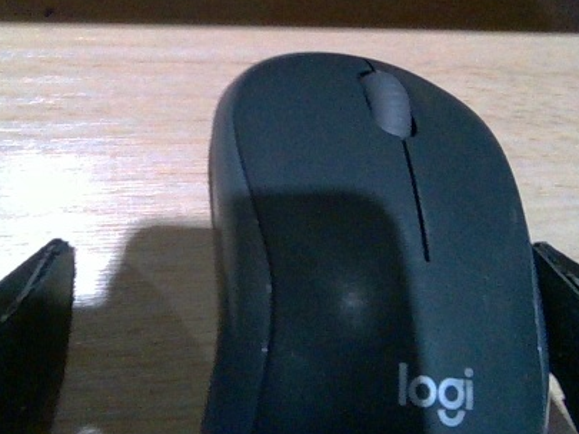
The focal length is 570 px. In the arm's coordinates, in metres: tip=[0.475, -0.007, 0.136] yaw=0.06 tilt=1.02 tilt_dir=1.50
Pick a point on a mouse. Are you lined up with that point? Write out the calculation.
Mouse: pixel (375, 274)
Going straight down, the gripper lands at: (291, 267)
Offset right in the image ~ 0.008 m
Offset up in the image ~ -0.006 m
Image right, in the arm's axes = (cos(yaw), sin(yaw)) = (cos(0.06), sin(0.06)) = (0.998, 0.060)
Image up, in the arm's axes = (-sin(yaw), cos(yaw)) = (-0.060, 0.998)
Move = offset right * image right + offset up * image up = 0.008 * (0.998, 0.060) + (-0.006) * (-0.060, 0.998) = (0.008, -0.006) m
Target = tip + move = (0.475, -0.007) + (0.008, -0.006) = (0.483, -0.013) m
Length of the move = sqrt(0.008**2 + (-0.006)**2) = 0.010 m
Lined up (within 0.02 m)? 0.010 < 0.02, so yes
